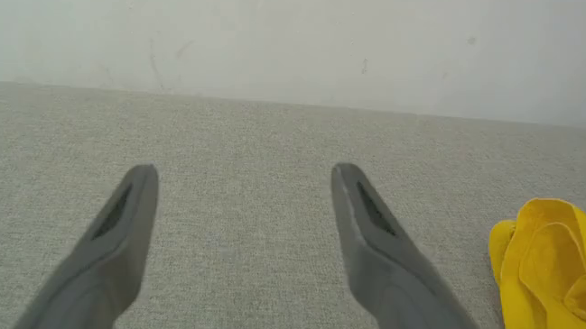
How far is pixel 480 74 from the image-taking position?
0.588 meters

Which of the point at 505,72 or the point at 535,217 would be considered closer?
the point at 535,217

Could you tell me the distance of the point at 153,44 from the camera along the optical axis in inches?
21.19

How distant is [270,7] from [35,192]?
13.99 inches

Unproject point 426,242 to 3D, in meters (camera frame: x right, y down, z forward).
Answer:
(0.079, 0.046, 0.269)

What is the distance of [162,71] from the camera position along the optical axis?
559 mm

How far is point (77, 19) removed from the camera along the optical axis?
0.513 metres

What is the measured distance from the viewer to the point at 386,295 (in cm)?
7.9

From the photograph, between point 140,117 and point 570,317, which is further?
point 140,117

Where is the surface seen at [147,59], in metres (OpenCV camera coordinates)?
(-0.185, -0.135, 0.548)

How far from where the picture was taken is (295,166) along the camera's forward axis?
0.324 meters

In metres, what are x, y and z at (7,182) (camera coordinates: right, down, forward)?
(-0.181, 0.012, 0.268)

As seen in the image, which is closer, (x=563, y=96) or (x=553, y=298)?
(x=553, y=298)

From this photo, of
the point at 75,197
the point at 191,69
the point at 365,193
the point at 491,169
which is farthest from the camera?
the point at 191,69

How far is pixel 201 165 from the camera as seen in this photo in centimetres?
30.9

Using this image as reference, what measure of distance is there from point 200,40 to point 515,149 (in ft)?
1.205

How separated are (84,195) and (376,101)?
427mm

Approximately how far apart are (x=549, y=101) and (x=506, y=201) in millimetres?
377

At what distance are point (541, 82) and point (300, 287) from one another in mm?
523

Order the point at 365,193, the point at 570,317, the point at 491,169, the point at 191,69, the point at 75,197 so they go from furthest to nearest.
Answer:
the point at 191,69
the point at 491,169
the point at 75,197
the point at 570,317
the point at 365,193

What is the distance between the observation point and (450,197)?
0.314 m

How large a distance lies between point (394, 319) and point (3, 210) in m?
0.253

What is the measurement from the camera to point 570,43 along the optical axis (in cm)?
57.0
